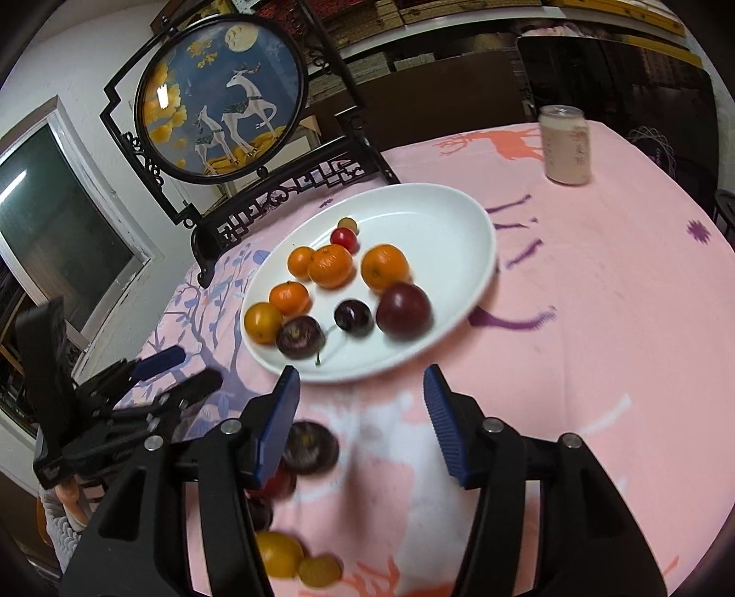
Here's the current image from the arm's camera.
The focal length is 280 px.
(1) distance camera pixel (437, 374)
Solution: approx. 11.1 centimetres
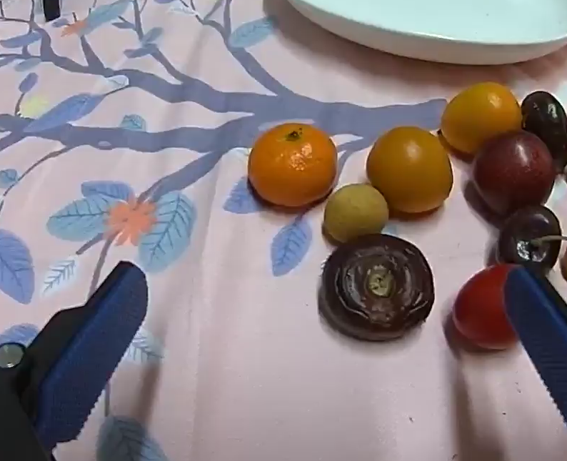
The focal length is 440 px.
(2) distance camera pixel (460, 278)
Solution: approx. 16.7 centimetres
